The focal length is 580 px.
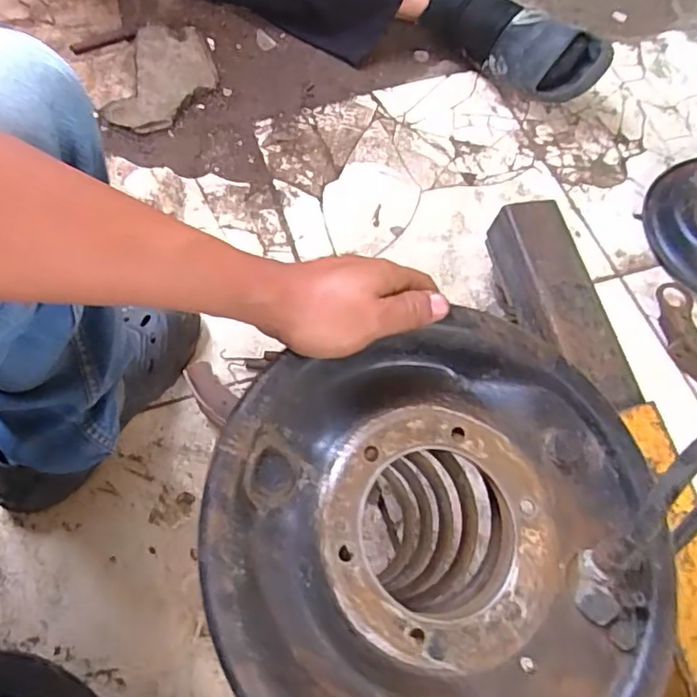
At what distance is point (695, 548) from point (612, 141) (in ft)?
1.981

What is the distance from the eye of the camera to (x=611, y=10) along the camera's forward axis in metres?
0.986

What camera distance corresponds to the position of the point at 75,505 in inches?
24.83

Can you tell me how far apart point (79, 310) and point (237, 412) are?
0.577ft

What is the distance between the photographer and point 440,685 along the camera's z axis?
35.7 cm

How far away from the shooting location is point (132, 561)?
0.621 meters

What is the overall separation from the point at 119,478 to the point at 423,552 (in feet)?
1.071

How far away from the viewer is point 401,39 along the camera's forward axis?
90.3cm

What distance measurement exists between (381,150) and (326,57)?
20.7cm

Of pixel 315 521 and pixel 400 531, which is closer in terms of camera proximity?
pixel 315 521

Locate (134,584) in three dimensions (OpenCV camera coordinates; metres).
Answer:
(-0.221, 0.233, 0.615)

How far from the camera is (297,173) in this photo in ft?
2.690

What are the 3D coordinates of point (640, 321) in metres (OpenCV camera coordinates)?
(0.365, -0.043, 0.786)

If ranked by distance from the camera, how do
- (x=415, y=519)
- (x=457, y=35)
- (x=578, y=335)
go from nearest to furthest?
(x=578, y=335) < (x=415, y=519) < (x=457, y=35)

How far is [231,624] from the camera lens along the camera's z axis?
328mm

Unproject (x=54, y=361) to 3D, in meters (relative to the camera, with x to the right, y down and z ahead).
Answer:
(-0.245, 0.008, 0.468)

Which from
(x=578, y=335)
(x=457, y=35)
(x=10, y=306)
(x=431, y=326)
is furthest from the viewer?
(x=457, y=35)

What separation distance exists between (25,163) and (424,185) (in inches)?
25.82

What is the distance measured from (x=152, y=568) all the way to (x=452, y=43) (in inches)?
33.25

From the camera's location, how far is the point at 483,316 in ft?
1.331

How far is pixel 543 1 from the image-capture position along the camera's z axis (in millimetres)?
955

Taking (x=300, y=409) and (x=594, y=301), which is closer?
(x=300, y=409)
